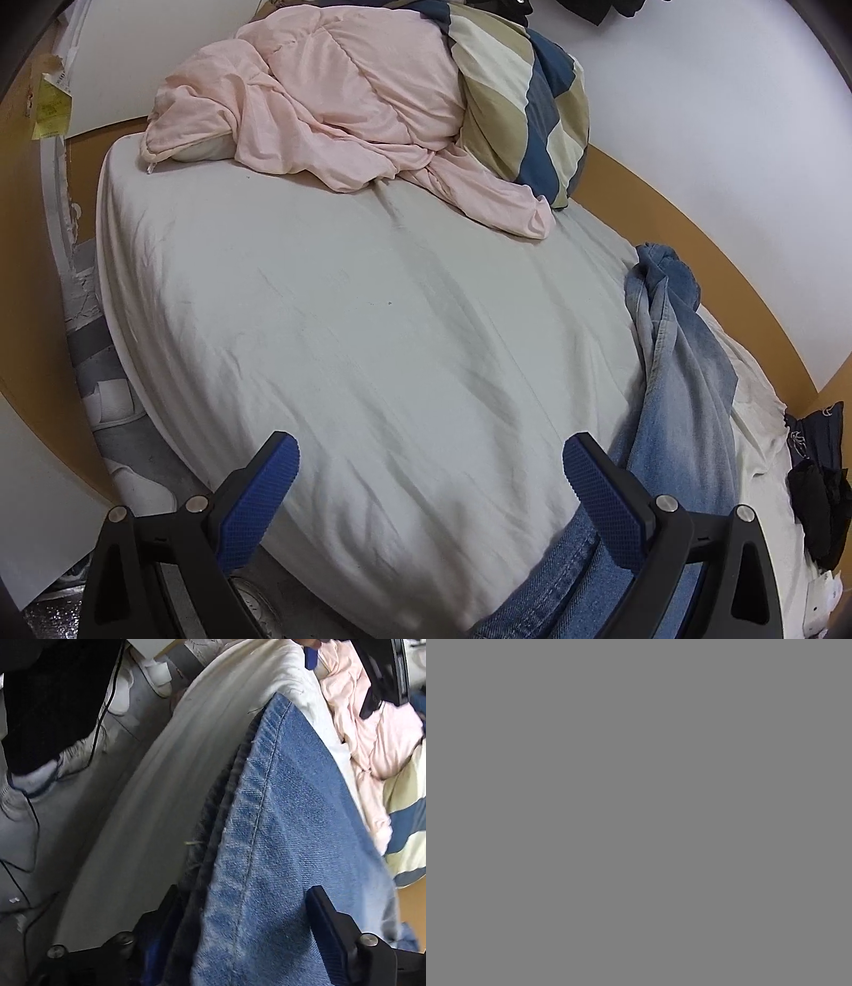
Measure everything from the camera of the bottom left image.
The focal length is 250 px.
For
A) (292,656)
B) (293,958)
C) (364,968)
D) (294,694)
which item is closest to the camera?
(364,968)

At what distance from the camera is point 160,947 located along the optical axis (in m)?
0.075

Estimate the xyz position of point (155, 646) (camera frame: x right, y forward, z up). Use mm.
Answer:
(-134, 440, 354)

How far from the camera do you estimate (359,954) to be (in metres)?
0.062

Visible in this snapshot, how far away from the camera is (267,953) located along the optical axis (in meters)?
0.087

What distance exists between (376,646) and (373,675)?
0.132 ft

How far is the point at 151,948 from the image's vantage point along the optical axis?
0.233 ft

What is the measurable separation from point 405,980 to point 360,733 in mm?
708

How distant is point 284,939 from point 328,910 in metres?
0.023

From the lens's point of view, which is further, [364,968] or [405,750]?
[405,750]

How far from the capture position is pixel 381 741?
0.586m

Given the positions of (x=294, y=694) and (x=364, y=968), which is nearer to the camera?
(x=364, y=968)

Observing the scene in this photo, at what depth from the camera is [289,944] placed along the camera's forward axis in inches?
3.73

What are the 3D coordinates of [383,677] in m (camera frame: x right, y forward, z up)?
(0.148, 0.161, 0.125)

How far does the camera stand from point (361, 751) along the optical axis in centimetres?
60.0

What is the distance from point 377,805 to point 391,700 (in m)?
0.455

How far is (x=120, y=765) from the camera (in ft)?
1.959

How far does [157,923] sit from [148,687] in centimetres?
80.6

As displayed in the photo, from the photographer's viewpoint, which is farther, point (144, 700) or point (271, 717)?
point (144, 700)

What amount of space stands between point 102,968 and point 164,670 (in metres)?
0.852

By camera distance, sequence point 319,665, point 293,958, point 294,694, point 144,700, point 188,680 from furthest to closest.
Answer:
point 188,680 → point 144,700 → point 319,665 → point 294,694 → point 293,958

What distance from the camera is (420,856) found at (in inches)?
26.84

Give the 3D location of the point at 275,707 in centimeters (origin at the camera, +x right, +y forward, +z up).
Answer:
(4.3, 16.4, 7.6)
